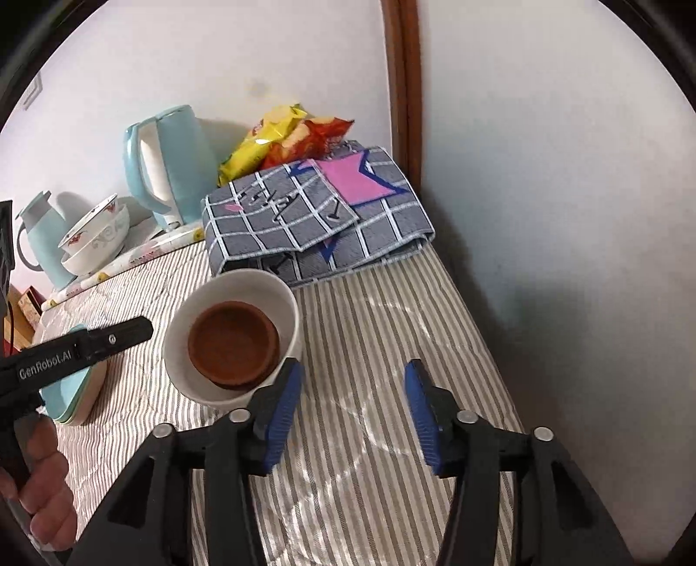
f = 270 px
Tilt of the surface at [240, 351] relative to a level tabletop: 14°
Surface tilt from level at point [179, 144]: 80°
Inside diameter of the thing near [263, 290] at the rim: 11.1 cm
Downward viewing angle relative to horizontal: 49°
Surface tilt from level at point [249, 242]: 26°
